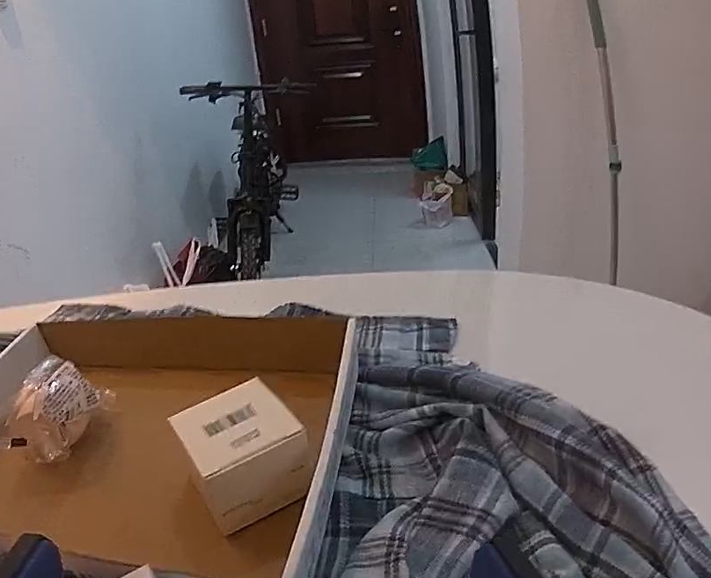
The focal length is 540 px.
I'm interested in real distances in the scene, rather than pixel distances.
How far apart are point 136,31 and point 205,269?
3.400 ft

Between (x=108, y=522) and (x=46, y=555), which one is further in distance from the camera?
(x=108, y=522)

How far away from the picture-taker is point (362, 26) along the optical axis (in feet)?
12.222

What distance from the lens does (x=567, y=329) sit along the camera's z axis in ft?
1.332

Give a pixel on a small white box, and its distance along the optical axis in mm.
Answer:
[243,450], 222 mm

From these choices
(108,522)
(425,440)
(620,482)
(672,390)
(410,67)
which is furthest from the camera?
(410,67)

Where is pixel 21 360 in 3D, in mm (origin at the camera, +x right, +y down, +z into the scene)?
(-236, 44, 330)

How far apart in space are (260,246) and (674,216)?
1.423m

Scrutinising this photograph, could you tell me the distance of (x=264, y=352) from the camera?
338 millimetres

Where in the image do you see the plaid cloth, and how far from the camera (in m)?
(450, 472), 0.239 m

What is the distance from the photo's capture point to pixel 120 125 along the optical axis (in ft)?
5.658

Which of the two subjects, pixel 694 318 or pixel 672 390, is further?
pixel 694 318

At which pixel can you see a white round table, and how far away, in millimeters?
[661,375], 345 millimeters

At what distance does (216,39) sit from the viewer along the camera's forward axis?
2875 millimetres

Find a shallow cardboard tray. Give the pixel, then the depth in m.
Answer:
[326,455], 0.222 m

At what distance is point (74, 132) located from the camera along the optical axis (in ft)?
4.702

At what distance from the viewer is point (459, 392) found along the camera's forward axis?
0.294 meters

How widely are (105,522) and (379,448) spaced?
151 millimetres

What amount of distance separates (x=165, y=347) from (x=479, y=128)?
235.8 centimetres

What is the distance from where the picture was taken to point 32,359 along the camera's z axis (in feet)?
1.120

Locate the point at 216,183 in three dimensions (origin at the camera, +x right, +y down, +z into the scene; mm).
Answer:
(-720, -576, 2789)
